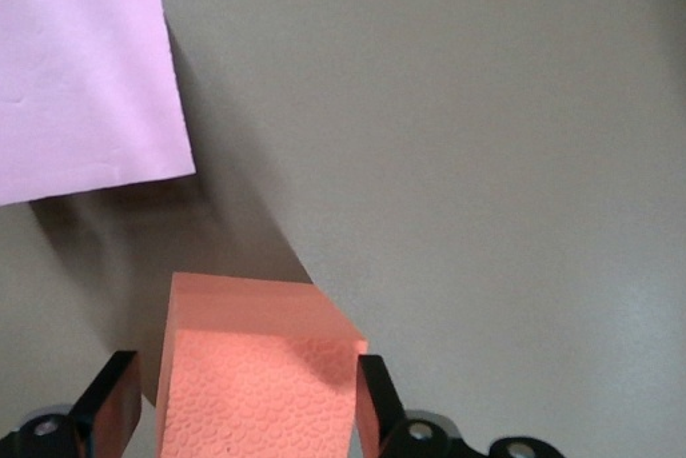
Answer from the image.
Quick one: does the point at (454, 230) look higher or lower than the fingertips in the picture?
Higher.

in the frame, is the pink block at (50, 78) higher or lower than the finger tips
Higher.

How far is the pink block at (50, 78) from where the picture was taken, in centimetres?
Approx. 13.3 cm.

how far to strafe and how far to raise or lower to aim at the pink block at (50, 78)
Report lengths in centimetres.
4.9 cm to the left and 9.5 cm up.

